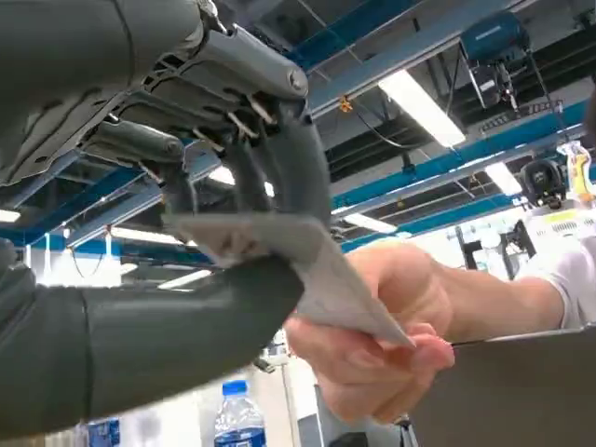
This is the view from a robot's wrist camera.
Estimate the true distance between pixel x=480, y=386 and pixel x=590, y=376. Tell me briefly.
They're about 6.3 centimeters apart.
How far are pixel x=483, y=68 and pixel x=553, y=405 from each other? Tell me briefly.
Somewhere around 203.1 centimeters.
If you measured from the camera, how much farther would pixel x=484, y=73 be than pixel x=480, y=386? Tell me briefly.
Roughly 166.4 centimeters farther from the camera.
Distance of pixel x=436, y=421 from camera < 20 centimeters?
No
